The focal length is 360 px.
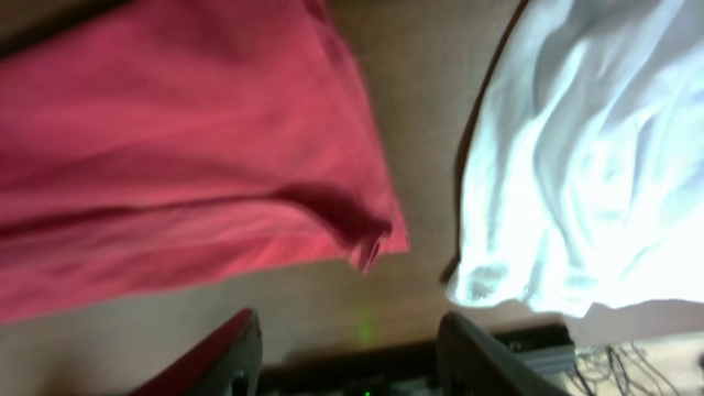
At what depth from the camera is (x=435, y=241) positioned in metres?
0.239

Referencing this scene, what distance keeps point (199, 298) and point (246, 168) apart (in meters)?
0.147

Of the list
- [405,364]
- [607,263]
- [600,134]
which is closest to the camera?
[600,134]

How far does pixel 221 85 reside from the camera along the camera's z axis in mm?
161

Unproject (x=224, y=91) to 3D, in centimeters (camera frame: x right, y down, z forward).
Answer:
(-5.7, -4.8, 16.3)

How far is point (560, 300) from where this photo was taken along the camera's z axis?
27.5cm

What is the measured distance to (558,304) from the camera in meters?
0.277

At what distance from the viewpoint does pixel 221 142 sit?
0.587 feet

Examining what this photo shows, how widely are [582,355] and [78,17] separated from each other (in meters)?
0.466

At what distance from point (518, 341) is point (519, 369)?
317 mm

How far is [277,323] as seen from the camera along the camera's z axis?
12.16 inches

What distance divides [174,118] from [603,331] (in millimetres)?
387

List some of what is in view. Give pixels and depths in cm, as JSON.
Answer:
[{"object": "white T-shirt", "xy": [582, 165], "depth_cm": 18.0}]

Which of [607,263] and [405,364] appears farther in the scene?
[405,364]

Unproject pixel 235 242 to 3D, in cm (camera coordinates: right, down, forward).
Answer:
(-7.3, 3.0, 23.2)

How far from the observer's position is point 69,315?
0.296 meters

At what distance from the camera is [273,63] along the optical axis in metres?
0.156

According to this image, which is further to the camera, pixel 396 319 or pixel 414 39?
pixel 396 319
